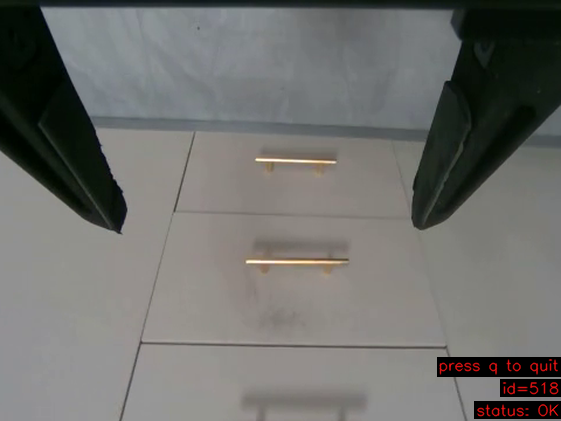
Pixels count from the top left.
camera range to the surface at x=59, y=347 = 524 mm
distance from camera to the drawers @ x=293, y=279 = 603 mm
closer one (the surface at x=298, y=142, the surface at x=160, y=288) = The surface at x=160, y=288
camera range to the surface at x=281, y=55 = 758 mm
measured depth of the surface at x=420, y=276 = 607 mm
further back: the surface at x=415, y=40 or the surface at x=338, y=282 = The surface at x=415, y=40
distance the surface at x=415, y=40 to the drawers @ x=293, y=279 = 510 mm
